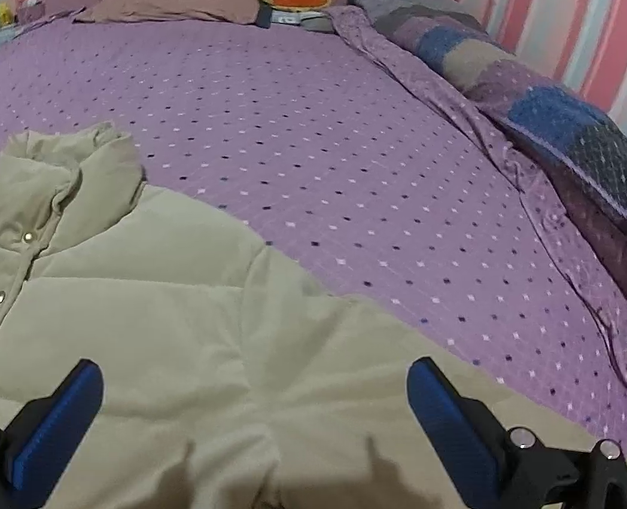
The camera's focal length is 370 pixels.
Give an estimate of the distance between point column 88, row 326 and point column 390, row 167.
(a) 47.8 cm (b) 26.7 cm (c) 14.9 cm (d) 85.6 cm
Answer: a
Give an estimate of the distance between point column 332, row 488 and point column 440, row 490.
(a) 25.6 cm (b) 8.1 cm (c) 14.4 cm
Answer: b
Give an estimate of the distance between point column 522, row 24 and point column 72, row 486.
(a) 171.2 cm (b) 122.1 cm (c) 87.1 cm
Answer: a
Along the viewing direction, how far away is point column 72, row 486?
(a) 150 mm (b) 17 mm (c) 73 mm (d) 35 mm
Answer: a
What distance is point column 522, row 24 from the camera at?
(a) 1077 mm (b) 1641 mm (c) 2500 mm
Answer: a
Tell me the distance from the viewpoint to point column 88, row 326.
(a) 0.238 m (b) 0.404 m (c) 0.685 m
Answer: a
